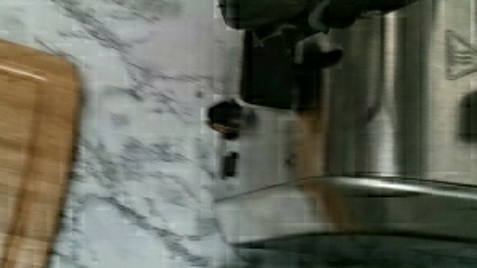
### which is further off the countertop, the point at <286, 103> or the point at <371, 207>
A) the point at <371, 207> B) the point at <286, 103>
A)

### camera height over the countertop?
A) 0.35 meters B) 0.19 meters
A)

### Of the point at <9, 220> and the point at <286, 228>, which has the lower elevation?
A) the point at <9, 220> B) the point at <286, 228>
A)

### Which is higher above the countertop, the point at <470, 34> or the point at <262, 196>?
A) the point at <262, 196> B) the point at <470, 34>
B)

